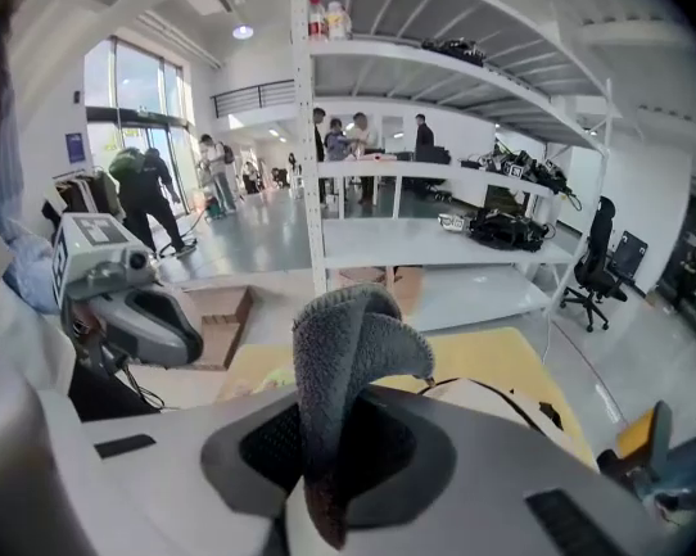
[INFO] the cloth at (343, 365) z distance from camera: 0.071 metres.
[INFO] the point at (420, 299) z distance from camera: 1.331 metres.
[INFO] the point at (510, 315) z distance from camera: 1.239 metres.
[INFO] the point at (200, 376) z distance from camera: 0.968 metres.
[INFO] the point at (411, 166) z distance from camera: 0.642 metres.
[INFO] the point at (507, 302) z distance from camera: 1.297 metres.
